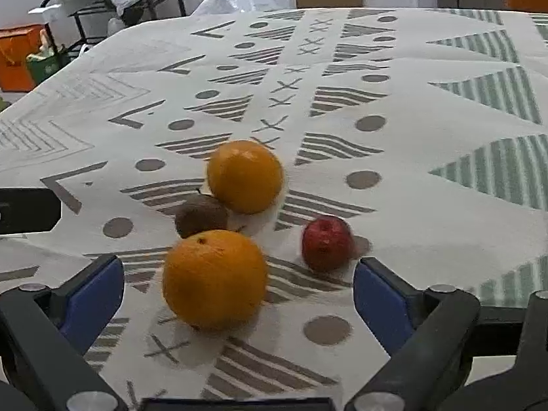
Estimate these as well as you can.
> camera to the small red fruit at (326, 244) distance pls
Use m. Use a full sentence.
The z-distance from the camera to the small red fruit at (326, 244) is 0.202 metres.
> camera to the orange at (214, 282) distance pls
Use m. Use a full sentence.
The z-distance from the camera to the orange at (214, 282) is 0.180 metres.
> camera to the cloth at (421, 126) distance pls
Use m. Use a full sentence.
The z-distance from the camera to the cloth at (421, 126) is 0.272 metres.
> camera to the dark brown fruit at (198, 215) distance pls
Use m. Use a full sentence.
The z-distance from the camera to the dark brown fruit at (198, 215) is 0.230 metres.
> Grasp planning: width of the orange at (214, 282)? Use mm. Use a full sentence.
The physical width of the orange at (214, 282) comes out to 41 millimetres.
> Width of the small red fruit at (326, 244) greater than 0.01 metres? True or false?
true
